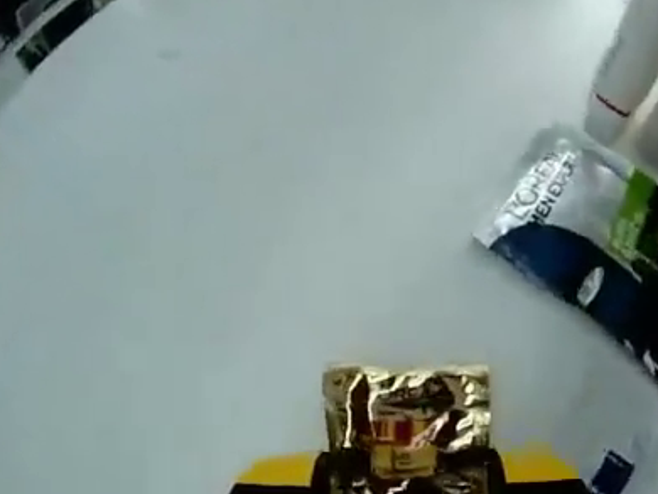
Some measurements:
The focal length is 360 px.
Operator: Of point (417, 214) and point (137, 56), which sits deeper in the scene?
Robot: point (137, 56)
Operator: Estimate how far from the lens point (621, 439) is. (in centimetres) Just the number.
Robot: 10.2
Operator: whats closer to the camera point (512, 483) or point (638, 405)
Robot: point (512, 483)
Operator: How distant is point (235, 226) from point (621, 439), in centimetres? Just the number.
Robot: 21.6
Operator: Need depth of point (235, 226) from the camera. (in centimetres) Just the number.
Robot: 18.2
